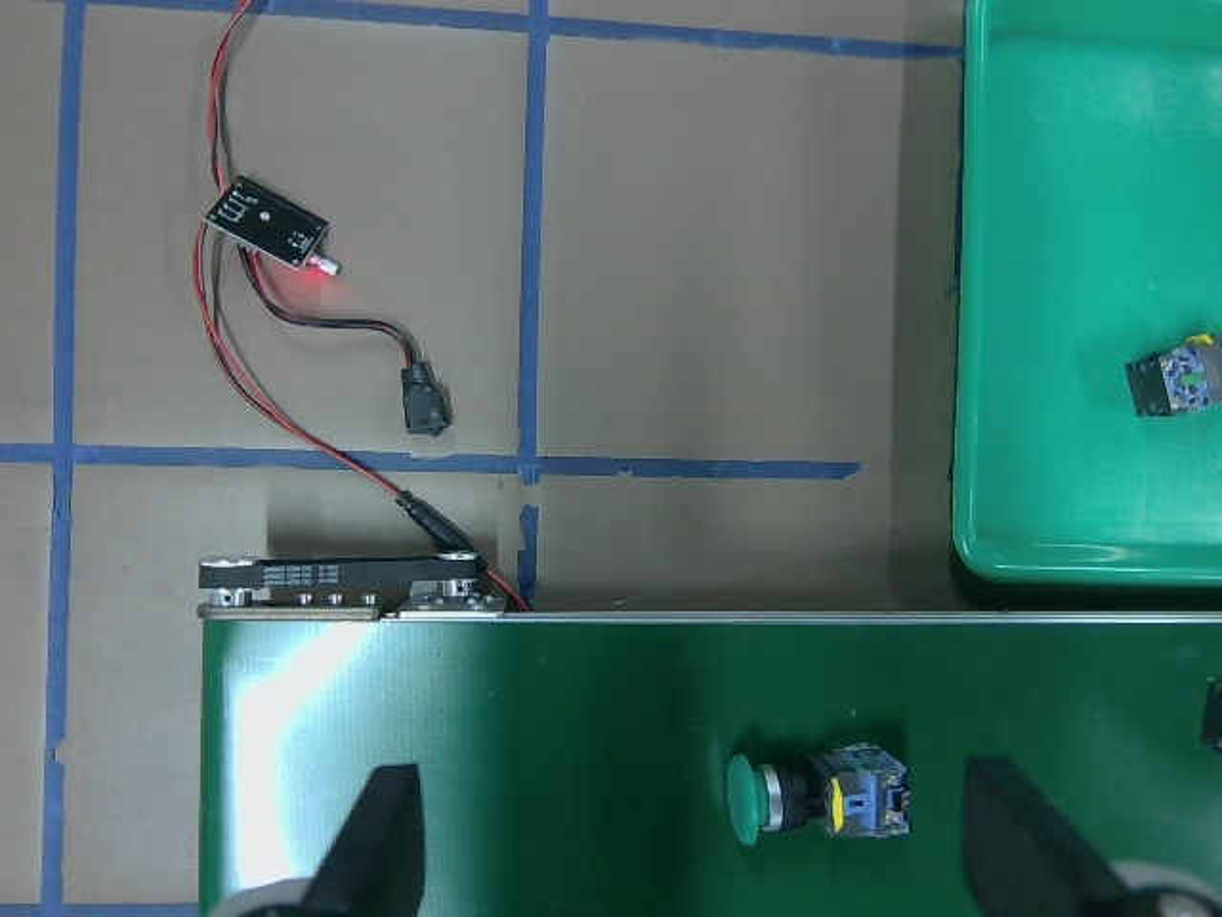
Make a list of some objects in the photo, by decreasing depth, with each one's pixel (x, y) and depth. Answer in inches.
green plastic tray: [1093, 243]; 20.1 in
black cable connector: [445, 533]; 18.6 in
black cable connector: [424, 407]; 18.3 in
black circuit board: [249, 213]; 17.8 in

